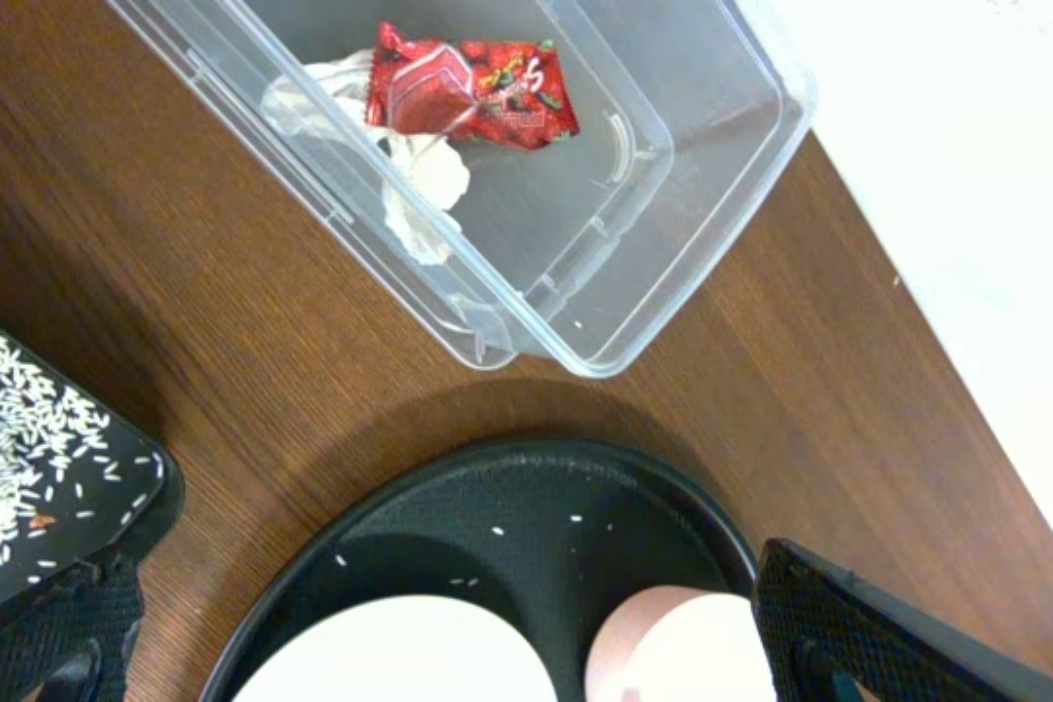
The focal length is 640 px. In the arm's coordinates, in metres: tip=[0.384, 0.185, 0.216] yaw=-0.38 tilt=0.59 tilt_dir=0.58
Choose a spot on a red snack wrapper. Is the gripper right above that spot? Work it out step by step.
Red snack wrapper: at (478, 88)
Spot straight below the gripper: (283, 428)
Gap right in the picture ≈ 0.089 m
Gap up in the picture ≈ 0.169 m
Picture right, in the arm's axes = (cos(yaw), sin(yaw)) = (cos(-0.38), sin(-0.38)) = (0.929, -0.371)
Picture up, in the arm's axes = (-sin(yaw), cos(yaw)) = (0.371, 0.929)
Move = gap right × picture right + gap up × picture up = 0.089 × (0.929, -0.371) + 0.169 × (0.371, 0.929) = (0.145, 0.124) m
Target = tip + move = (0.384, 0.185) + (0.145, 0.124) = (0.529, 0.309) m
Distance to move = √(0.145² + 0.124²) = 0.191 m
Lined up (within 0.02 m)? 0.191 ≥ 0.02, so no
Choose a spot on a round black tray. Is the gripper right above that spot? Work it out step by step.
Round black tray: at (613, 527)
Spot straight below the gripper: (283, 428)
Gap right in the picture ≈ 0.189 m
Gap up in the picture ≈ -0.063 m
Picture right, in the arm's axes = (cos(yaw), sin(yaw)) = (cos(-0.38), sin(-0.38)) = (0.929, -0.371)
Picture up, in the arm's axes = (-sin(yaw), cos(yaw)) = (0.371, 0.929)
Move = gap right × picture right + gap up × picture up = 0.189 × (0.929, -0.371) + (-0.063) × (0.371, 0.929) = (0.152, -0.129) m
Target = tip + move = (0.384, 0.185) + (0.152, -0.129) = (0.536, 0.056) m
Distance to move = √(0.152² + (-0.129)²) = 0.199 m
Lined up (within 0.02 m)? 0.199 ≥ 0.02, so no
